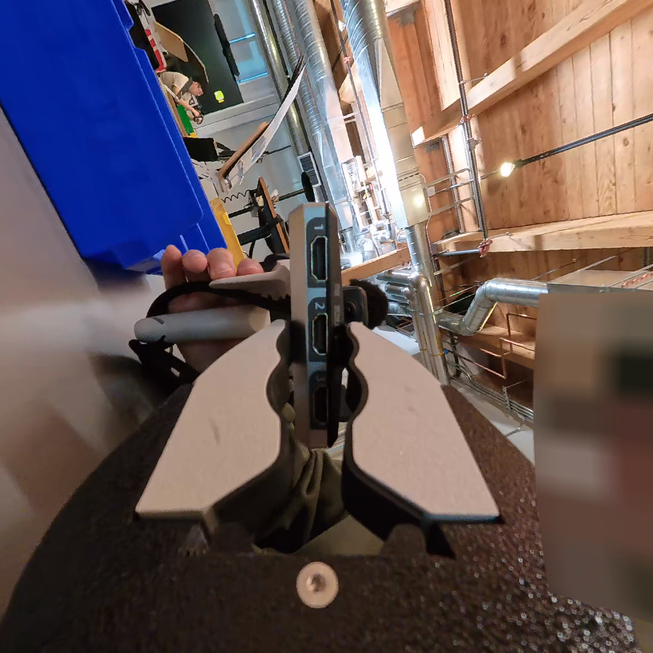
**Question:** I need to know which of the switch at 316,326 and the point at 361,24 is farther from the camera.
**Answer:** The point at 361,24.

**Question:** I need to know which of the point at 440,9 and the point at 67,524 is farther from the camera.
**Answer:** The point at 440,9.

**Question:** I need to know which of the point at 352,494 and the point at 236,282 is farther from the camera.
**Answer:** The point at 236,282.

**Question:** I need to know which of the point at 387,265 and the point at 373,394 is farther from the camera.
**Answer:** The point at 387,265.

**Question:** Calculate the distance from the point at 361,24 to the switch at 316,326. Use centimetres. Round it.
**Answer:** 426 centimetres.

